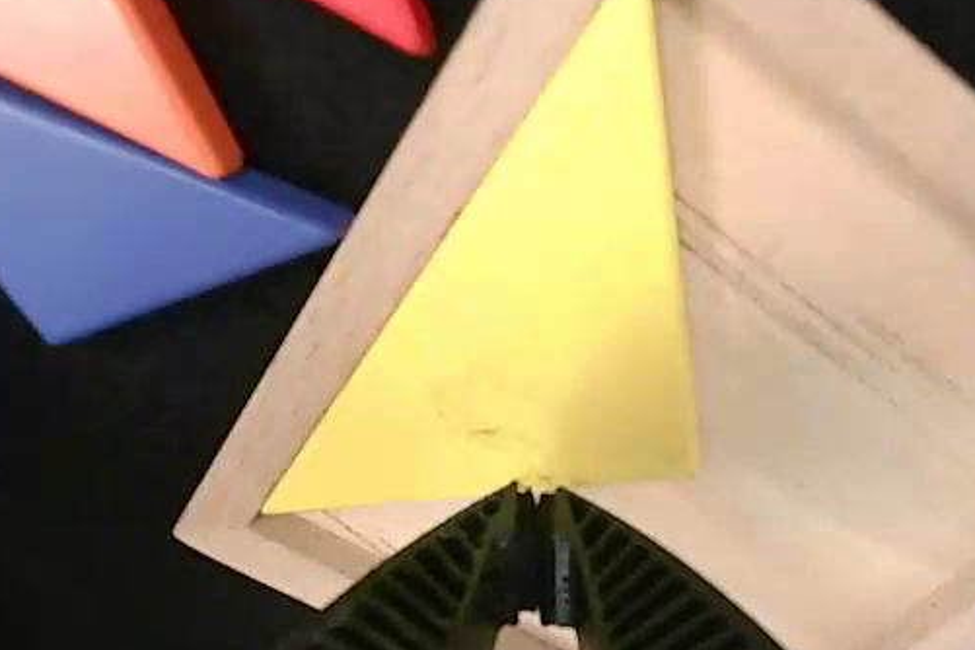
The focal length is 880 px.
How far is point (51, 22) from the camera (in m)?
0.104
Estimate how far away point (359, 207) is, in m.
0.124
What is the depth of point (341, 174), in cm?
12.1
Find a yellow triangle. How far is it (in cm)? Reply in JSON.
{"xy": [543, 327], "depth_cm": 12.7}
